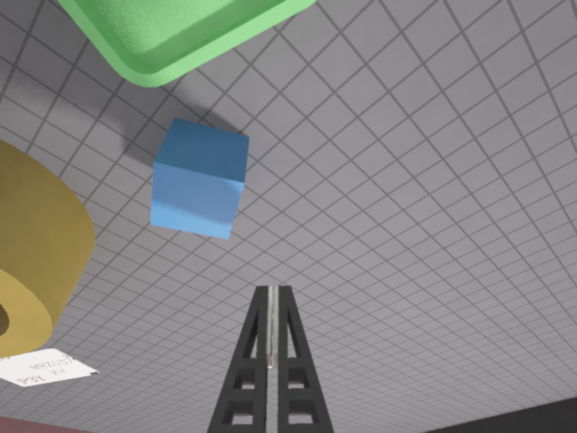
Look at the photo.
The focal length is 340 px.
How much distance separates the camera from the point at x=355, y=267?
200 millimeters
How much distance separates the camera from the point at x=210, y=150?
123 millimeters
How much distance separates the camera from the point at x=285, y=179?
152 millimeters
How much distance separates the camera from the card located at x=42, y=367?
286 millimeters
